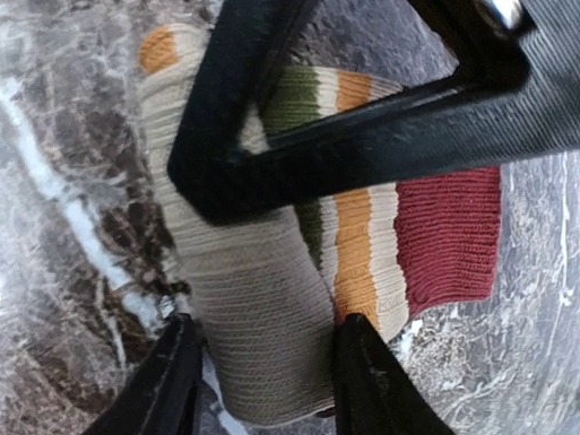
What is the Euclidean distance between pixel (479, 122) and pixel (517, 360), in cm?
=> 21.2
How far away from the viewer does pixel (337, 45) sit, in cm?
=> 11.3
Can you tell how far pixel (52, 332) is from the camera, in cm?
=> 8.0
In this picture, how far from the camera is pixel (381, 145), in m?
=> 0.055
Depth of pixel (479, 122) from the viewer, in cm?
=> 4.7
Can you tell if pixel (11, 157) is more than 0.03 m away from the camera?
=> yes
